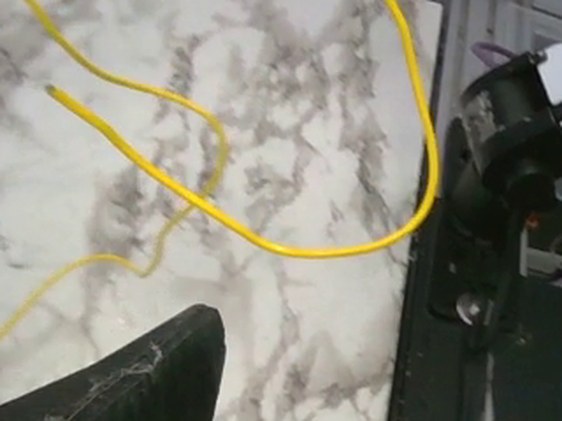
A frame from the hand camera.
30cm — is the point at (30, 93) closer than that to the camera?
no
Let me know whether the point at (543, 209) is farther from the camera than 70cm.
no
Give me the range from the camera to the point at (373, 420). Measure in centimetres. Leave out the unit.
49.3
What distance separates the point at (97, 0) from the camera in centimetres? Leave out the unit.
66.2
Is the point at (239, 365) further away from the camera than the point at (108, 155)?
no
